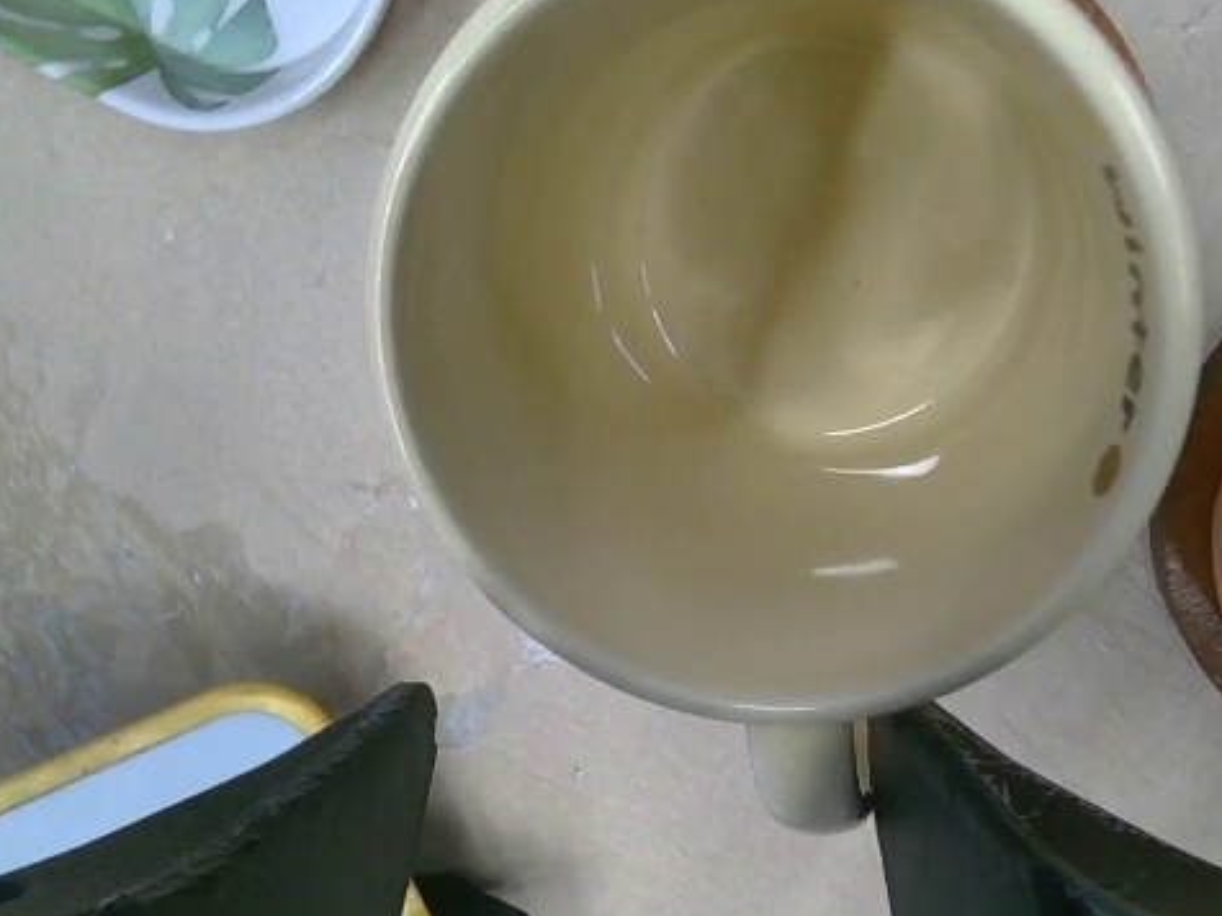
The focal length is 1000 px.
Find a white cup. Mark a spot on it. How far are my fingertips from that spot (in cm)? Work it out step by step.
Where the fingertips would meet: at (649, 705), depth ~ 14.8 cm
White cup: at (785, 297), depth ~ 17.8 cm
Forward = object depth - fingertip depth = 17.8 - 14.8 = 3.0 cm
Right of the fingertips ~ 2.3 cm
Down from the fingertips ~ -6.7 cm
Total distance = sqrt(forward**2 + right**2 + down**2) = sqrt(3.0**2 + 2.3**2 + (-6.7)**2) = 7.7 cm
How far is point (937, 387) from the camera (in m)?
0.181
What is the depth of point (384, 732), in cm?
12.2
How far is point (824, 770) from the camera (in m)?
0.135
